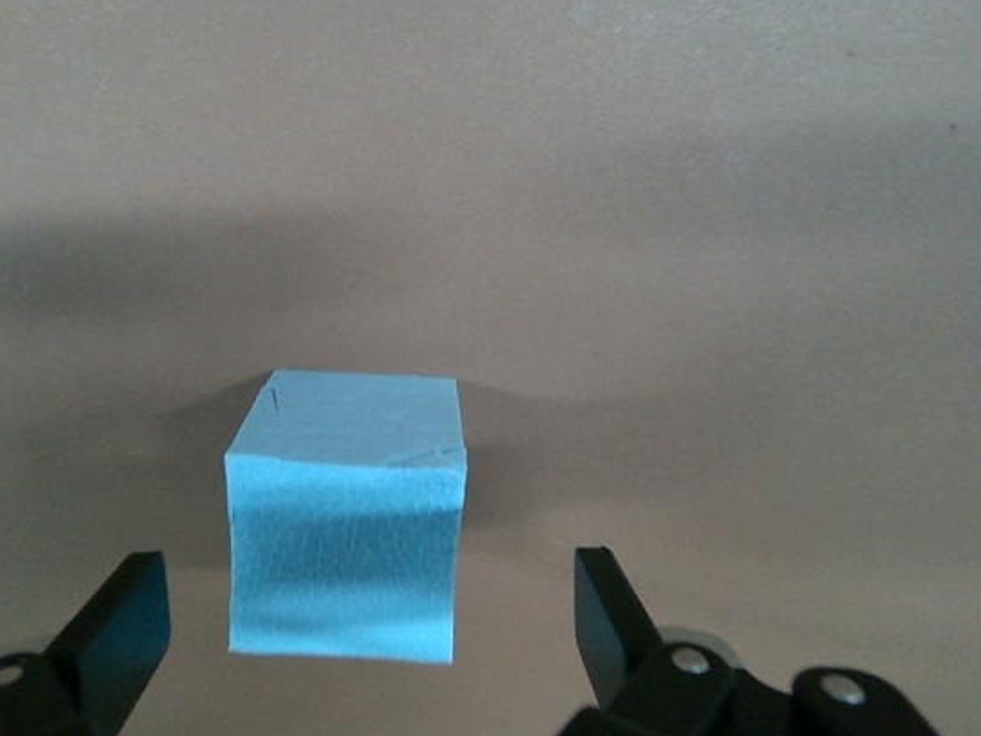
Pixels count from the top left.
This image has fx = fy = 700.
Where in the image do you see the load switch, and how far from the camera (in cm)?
not in this picture

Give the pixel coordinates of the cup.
can't see any cup

